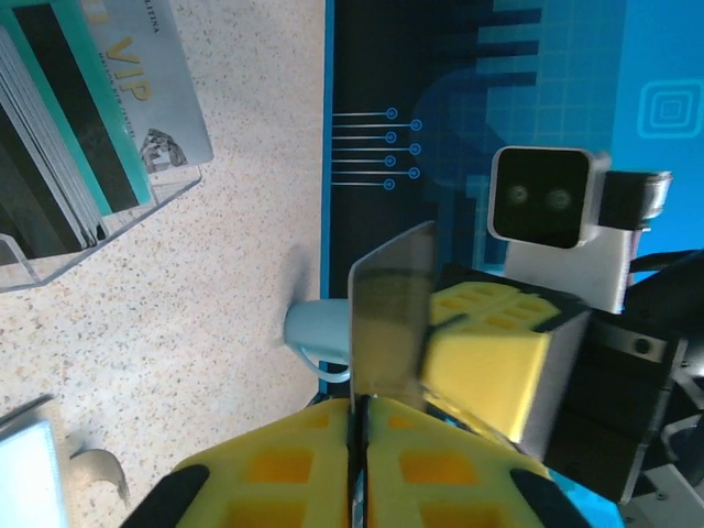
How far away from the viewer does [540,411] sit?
5.46 inches

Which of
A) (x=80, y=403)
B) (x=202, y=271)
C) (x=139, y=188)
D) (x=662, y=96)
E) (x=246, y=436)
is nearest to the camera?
(x=246, y=436)

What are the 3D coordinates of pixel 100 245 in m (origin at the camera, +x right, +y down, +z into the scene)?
(-0.111, -0.008, 0.188)

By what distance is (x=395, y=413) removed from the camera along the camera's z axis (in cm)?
8.0

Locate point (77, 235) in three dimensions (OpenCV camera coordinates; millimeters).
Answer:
(-112, -11, 173)

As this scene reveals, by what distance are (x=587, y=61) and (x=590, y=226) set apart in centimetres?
55.7

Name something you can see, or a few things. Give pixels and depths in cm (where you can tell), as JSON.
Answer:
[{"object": "credit card", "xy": [391, 303], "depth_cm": 9.8}, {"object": "clear tray", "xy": [133, 215]}]

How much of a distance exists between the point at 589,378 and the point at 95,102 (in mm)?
230

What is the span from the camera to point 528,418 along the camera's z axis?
0.433 feet

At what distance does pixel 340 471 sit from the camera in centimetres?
6.1

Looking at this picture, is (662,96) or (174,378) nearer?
(174,378)

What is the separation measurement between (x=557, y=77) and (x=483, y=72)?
10.3 centimetres

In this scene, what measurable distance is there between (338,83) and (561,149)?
586 mm

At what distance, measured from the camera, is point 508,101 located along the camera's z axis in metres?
0.630

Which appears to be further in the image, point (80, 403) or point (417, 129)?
point (417, 129)

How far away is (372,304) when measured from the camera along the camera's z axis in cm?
9.0

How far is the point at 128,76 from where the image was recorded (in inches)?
7.70

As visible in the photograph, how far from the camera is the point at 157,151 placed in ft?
0.713
